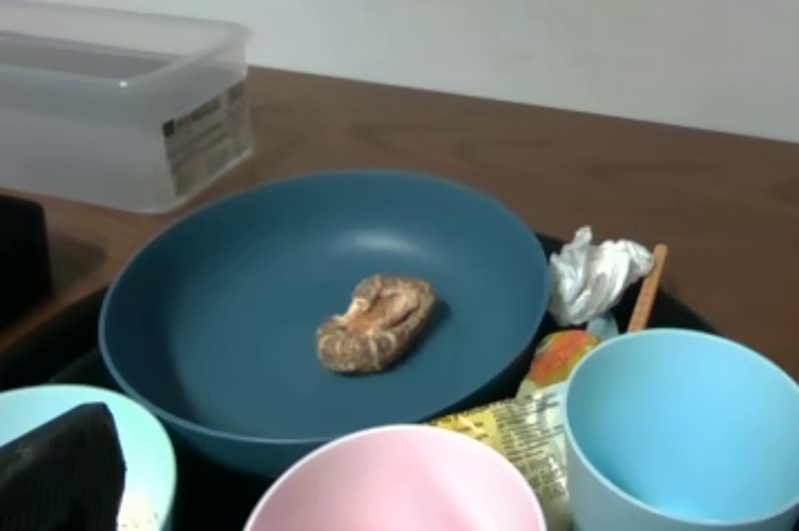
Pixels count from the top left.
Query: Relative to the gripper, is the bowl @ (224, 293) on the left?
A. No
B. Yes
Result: B
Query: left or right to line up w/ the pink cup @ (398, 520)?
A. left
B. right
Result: A
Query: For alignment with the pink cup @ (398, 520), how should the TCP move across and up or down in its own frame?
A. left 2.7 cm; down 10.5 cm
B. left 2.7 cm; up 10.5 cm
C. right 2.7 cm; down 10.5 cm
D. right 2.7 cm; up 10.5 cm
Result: A
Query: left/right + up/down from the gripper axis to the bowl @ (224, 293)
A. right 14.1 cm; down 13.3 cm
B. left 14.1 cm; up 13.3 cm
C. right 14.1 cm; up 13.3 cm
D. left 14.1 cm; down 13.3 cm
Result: D
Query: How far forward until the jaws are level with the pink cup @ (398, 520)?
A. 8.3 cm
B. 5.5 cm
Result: A
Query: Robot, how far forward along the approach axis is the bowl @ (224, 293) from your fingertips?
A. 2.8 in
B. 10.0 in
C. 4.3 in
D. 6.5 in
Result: B
